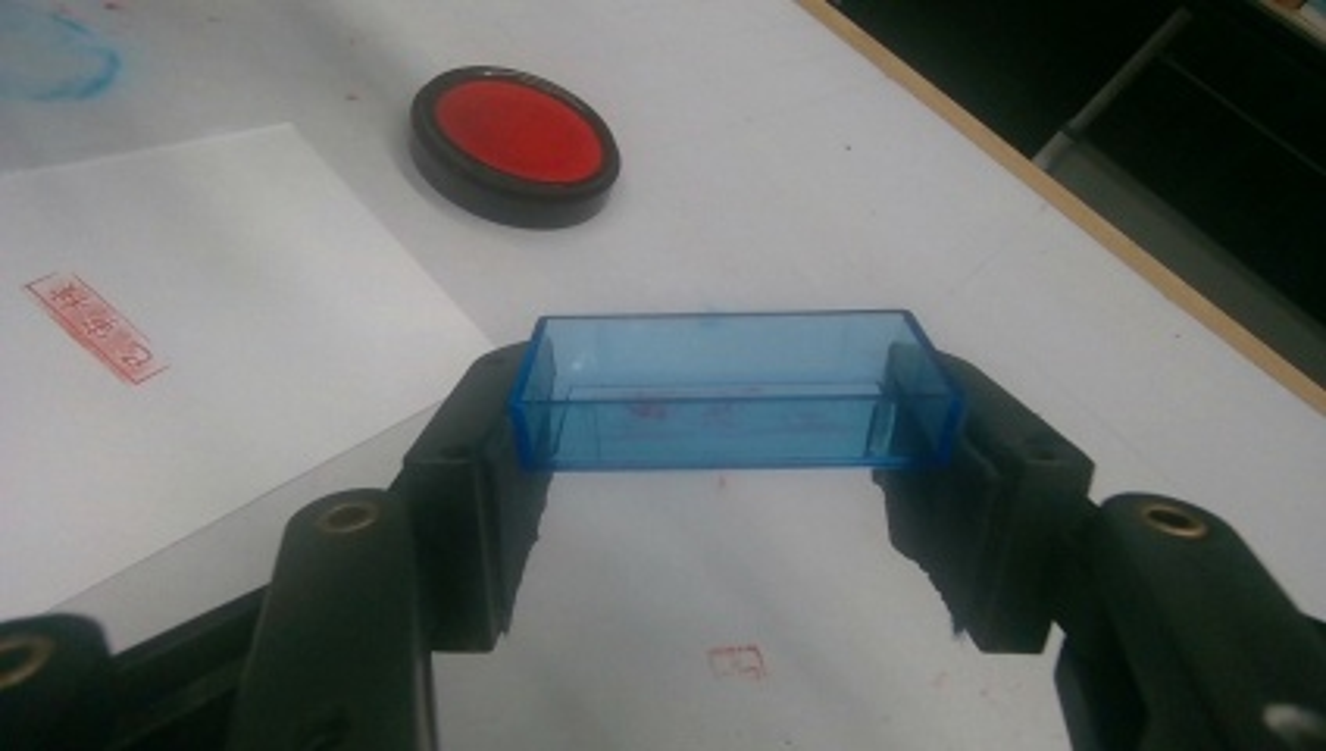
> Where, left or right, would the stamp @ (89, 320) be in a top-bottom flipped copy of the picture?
Left.
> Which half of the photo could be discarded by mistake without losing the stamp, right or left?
Right.
